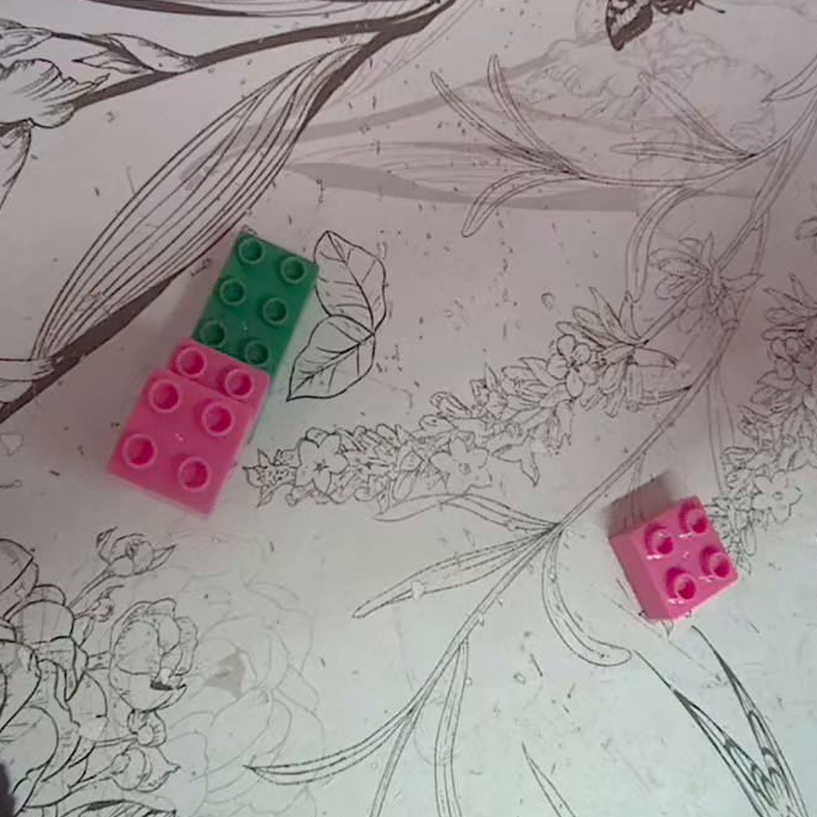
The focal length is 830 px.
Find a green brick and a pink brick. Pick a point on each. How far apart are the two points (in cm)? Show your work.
Green brick: at (246, 326), depth ≈ 28.7 cm
Pink brick: at (671, 551), depth ≈ 29.1 cm
Difference across the image ≈ 16.7 cm
Depth difference = 29.1 − 28.7 = 0.4 cm
Distance = √(difference across the image² + depth difference²) = √(16.7² + 0.4²) = 16.7 cm
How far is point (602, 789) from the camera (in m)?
0.286
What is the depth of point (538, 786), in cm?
28.2
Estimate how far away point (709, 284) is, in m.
0.354
